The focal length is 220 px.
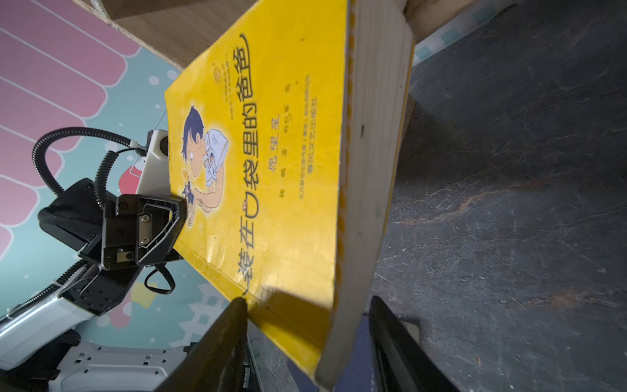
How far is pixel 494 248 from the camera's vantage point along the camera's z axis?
8.67 inches

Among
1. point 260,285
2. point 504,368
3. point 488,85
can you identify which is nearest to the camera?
point 260,285

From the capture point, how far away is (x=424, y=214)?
303 millimetres

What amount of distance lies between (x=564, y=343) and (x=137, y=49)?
1.028 m

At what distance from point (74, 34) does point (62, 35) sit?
2.8cm

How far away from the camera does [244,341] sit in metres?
0.080

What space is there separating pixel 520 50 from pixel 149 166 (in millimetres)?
484

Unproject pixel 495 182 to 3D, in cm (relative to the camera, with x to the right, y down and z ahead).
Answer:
(21.0, -0.6, 24.4)

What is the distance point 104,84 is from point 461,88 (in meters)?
0.911

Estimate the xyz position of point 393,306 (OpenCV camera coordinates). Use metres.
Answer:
(0.110, 0.144, 0.284)

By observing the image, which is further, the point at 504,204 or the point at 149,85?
the point at 149,85

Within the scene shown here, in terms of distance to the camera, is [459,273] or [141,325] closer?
[459,273]

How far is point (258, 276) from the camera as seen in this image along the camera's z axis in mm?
106

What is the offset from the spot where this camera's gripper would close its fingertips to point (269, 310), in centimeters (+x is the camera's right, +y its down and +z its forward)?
(-1.6, 0.1, 0.4)

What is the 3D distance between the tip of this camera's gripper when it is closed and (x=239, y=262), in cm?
4.6

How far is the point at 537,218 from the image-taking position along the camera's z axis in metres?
0.203

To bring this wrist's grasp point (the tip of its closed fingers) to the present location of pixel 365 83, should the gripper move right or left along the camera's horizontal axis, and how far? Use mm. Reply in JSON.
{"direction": "right", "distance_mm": 20}

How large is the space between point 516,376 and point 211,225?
0.849 feet

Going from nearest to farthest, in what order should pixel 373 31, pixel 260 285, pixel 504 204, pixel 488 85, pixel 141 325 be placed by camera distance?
pixel 373 31 → pixel 260 285 → pixel 504 204 → pixel 488 85 → pixel 141 325

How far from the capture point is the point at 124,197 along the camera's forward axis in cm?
22.0

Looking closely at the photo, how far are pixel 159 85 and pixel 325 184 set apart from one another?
0.850 m

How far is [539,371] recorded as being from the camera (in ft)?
0.539

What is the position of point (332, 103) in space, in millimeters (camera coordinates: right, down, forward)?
(8, -26, 73)

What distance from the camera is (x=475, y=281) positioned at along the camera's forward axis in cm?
22.1

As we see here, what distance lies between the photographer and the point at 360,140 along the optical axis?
0.248 ft

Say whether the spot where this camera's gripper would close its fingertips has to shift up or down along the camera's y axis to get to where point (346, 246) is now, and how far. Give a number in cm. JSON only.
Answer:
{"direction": "up", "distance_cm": 3.2}

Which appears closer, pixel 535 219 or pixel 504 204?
pixel 535 219
